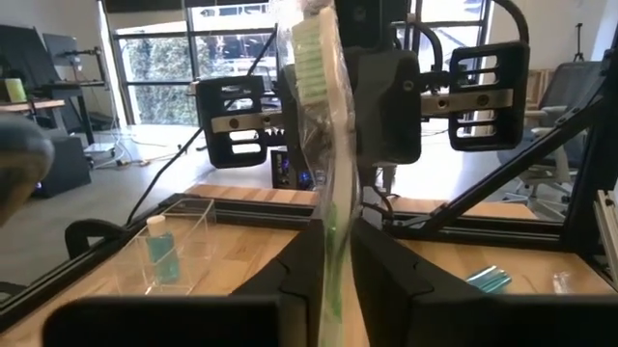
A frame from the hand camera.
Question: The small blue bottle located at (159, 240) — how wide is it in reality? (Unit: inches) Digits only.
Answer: 1.3

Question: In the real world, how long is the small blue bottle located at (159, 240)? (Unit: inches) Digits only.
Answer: 3.6

